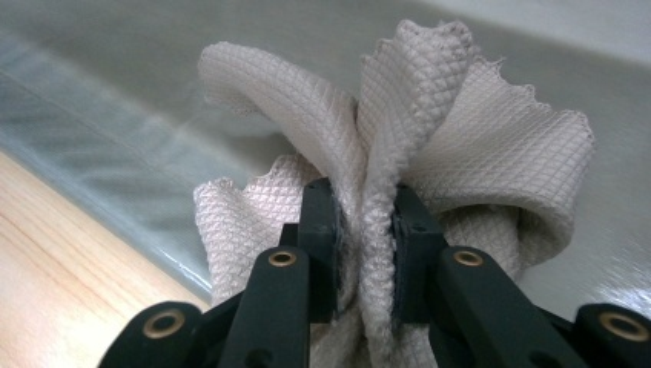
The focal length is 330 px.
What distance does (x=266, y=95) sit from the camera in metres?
0.103

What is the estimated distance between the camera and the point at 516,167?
93mm

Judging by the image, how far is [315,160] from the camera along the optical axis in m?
0.105

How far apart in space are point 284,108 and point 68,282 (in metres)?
0.099

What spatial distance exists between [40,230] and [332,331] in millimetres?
124

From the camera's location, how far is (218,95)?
0.434 ft

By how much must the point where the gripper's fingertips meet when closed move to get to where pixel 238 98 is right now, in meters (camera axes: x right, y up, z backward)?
(-0.041, 0.041, -0.013)

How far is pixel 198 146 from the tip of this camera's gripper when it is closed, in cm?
7.0

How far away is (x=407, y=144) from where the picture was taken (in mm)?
82

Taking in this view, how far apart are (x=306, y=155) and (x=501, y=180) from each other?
58mm

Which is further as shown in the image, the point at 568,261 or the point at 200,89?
the point at 200,89

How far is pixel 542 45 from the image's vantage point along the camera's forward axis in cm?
16.0

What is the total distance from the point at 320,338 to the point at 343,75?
0.121m

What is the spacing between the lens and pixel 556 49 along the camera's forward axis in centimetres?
15.7

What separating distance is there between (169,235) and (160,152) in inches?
2.04

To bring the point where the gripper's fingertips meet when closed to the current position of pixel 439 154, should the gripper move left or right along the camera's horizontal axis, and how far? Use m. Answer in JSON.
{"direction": "right", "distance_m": 0.028}

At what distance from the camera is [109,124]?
15.7cm

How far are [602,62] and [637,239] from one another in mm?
88

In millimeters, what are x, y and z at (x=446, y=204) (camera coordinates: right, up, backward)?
(35, -6, -95)

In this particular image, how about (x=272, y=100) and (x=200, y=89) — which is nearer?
(x=272, y=100)

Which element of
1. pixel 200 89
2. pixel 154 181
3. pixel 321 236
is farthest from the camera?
pixel 200 89

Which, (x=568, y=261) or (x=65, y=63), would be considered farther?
(x=65, y=63)

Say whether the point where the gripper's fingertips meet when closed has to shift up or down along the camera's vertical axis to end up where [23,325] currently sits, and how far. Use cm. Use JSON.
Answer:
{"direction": "down", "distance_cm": 3.9}

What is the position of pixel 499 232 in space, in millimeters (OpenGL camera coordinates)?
(50, -13, -94)

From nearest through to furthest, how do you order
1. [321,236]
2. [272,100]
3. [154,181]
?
[321,236], [272,100], [154,181]

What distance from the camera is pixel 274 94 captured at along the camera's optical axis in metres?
0.101

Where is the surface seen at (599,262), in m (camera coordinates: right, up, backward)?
(0.076, -0.021, -0.091)
